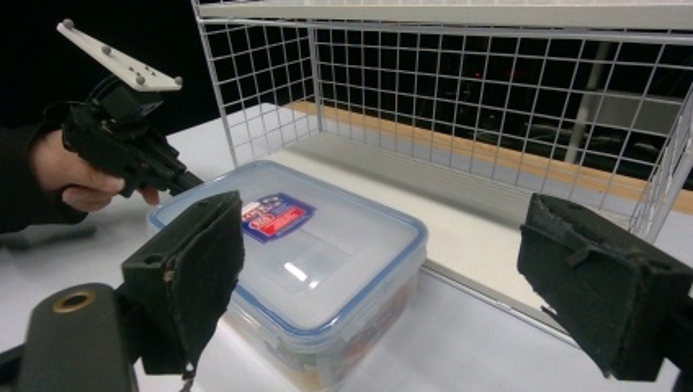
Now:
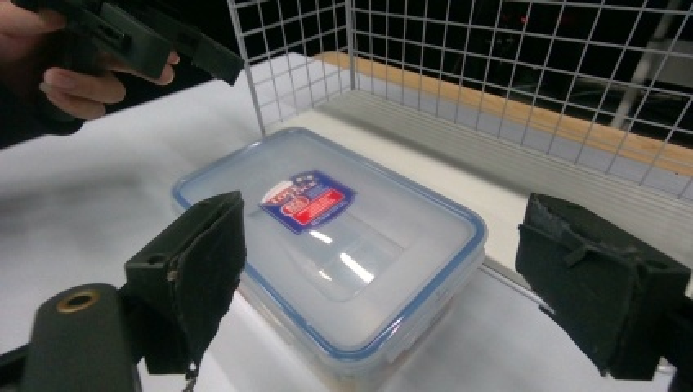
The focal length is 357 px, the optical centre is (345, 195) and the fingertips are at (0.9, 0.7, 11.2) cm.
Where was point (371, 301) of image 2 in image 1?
[326, 293]
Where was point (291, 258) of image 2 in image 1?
[258, 263]
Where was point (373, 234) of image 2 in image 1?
[329, 241]
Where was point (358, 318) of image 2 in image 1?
[314, 306]
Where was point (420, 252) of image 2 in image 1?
[369, 252]
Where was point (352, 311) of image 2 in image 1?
[309, 301]
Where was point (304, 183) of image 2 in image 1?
[270, 203]
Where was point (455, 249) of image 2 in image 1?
[400, 247]
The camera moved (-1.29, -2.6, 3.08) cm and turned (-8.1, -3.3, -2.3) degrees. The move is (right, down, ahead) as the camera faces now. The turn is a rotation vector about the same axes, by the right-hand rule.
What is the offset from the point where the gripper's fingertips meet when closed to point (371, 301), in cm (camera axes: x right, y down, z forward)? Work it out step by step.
In image 1: (326, 293)
Lens distortion: small
Without the rotation = (326, 293) rotated by (8.1, 3.3, 2.3) degrees = (344, 240)
Disparity in y = 240 - 301 = -61 px
Pixels from centre = 240 - 195 = 45 px
Depth = (focal length * move down - pixels from centre * move ahead) / disparity = (357 * (-2.6) - 45 * 3.08) / (-61) = (-928.2 - 138.6) / (-61) = -1066.8 / (-61) = 17.5 cm
Right of the camera = (x - centre x) * depth / focal length = (371 - 345) * 17.5 / 357 = 1.3 cm
Down from the camera = (y - centre y) * depth / focal length = (301 - 195) * 17.5 / 357 = 5.2 cm
From the fingertips = (right, down, depth) - fingertips = (1.3, 5.2, 17.5) - (0.9, 0.7, 11.2) = (0.4, 4.5, 6.3) cm
Is that point where the fingertips would close? no
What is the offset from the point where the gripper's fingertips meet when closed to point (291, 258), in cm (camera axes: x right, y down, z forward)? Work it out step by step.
In image 1: (258, 263)
Lens distortion: small
Without the rotation = (258, 263) rotated by (8.1, 3.3, 2.3) degrees = (279, 208)
Disparity in y = 208 - 258 = -50 px
Pixels from centre = 208 - 195 = 13 px
Depth = (focal length * move down - pixels from centre * move ahead) / disparity = (357 * (-2.6) - 13 * 3.08) / (-50) = (-928.2 - 40.04) / (-50) = -968.24 / (-50) = 19.4 cm
Right of the camera = (x - centre x) * depth / focal length = (291 - 345) * 19.4 / 357 = -2.9 cm
Down from the camera = (y - centre y) * depth / focal length = (258 - 195) * 19.4 / 357 = 3.4 cm
From the fingertips = (right, down, depth) - fingertips = (-2.9, 3.4, 19.4) - (0.9, 0.7, 11.2) = (-3.8, 2.7, 8.2) cm
Is that point where the fingertips would close? no
